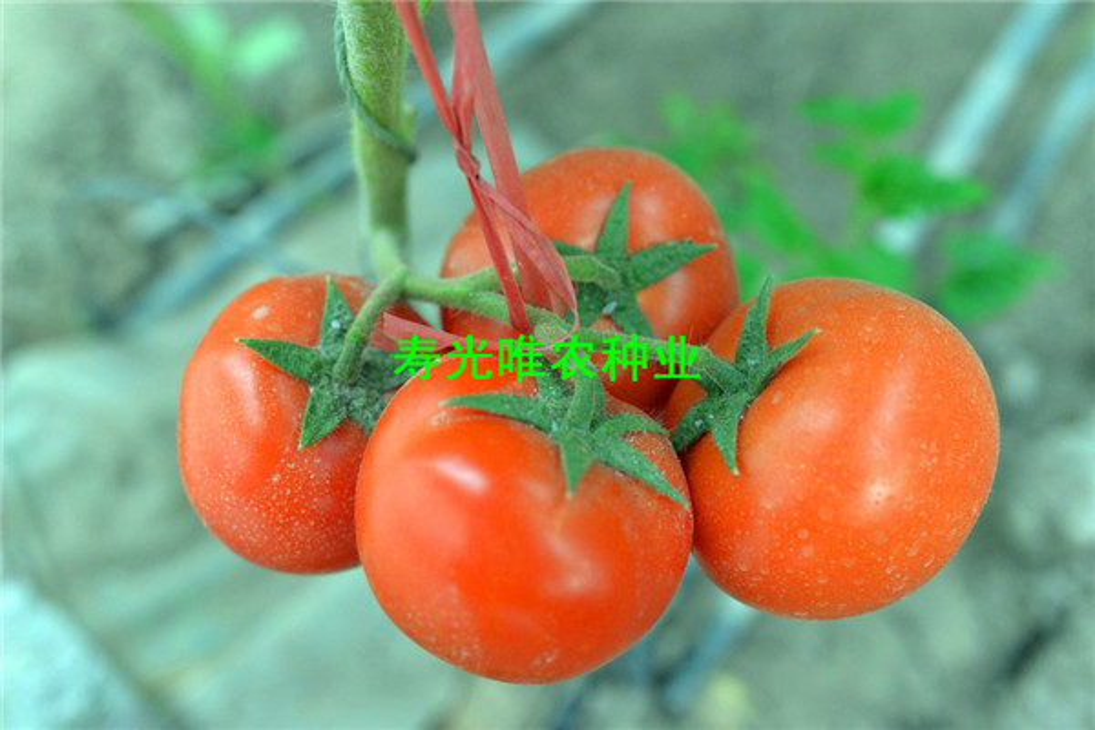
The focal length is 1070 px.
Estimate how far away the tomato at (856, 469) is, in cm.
24.5
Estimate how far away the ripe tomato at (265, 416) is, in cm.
27.5
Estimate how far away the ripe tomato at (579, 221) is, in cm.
27.9
